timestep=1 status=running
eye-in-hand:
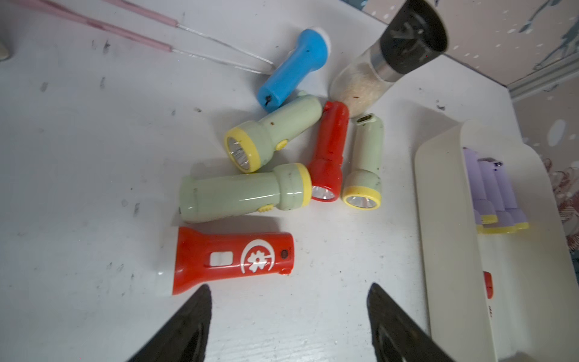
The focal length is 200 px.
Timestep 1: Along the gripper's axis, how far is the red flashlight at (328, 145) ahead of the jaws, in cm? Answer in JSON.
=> {"value_cm": 16.6}
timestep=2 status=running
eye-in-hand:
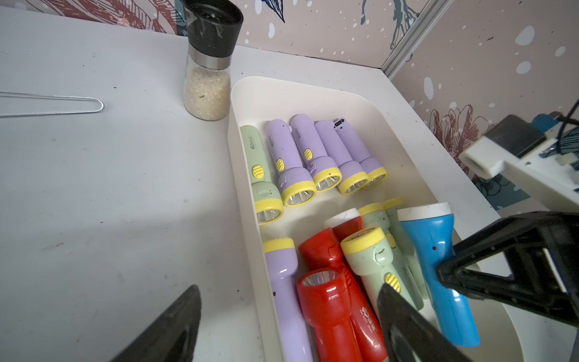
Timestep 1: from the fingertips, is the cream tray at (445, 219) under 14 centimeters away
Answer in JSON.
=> {"value": false}
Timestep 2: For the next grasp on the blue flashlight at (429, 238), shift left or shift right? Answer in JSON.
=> {"value": "right"}
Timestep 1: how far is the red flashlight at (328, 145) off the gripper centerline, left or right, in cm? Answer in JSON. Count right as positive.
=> {"right_cm": 4.7}
